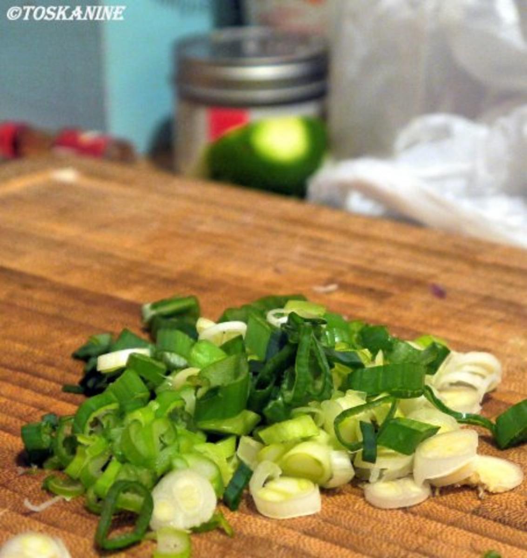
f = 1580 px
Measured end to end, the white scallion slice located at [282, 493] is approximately 18 mm.
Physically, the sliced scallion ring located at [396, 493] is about 16 mm in length.
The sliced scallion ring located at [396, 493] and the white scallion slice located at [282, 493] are 27 mm apart.
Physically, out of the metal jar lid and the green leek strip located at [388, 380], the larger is the metal jar lid.
